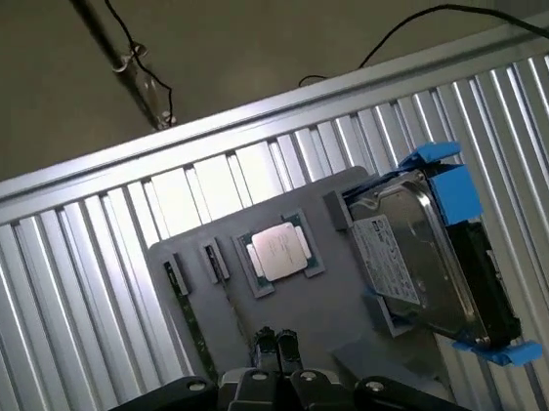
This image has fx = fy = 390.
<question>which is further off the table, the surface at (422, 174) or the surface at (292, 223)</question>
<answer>surface at (422, 174)</answer>
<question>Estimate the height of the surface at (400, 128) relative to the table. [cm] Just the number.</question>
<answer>0.0</answer>
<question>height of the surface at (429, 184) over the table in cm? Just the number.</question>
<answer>15.4</answer>
